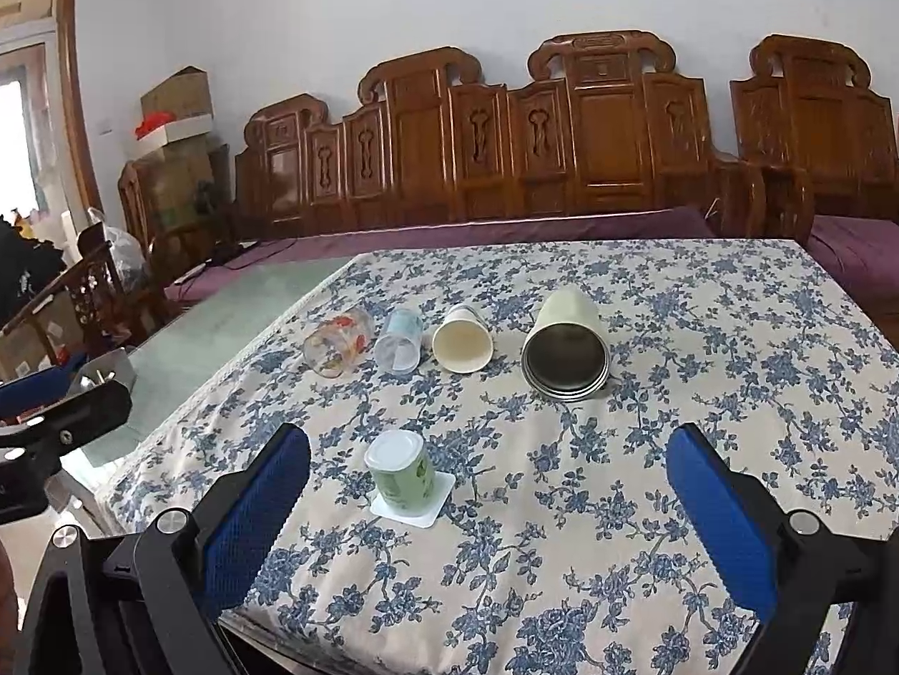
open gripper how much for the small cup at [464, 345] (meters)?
0.072
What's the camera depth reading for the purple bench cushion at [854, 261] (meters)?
0.794
